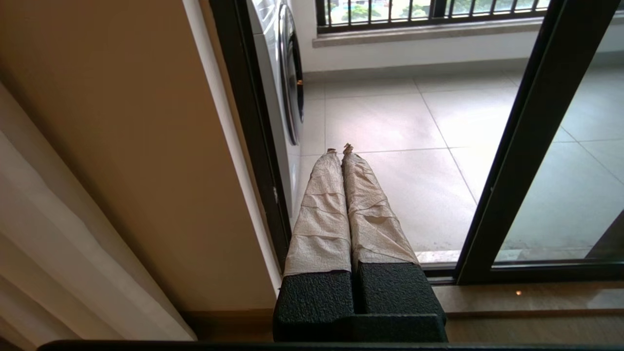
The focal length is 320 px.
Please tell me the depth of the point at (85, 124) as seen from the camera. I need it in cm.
48
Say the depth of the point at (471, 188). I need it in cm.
139
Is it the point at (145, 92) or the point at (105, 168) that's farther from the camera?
point at (105, 168)
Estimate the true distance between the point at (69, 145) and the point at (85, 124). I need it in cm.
6
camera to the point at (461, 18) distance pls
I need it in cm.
206
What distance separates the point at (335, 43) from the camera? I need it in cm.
205
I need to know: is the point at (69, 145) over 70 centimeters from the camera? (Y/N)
N.
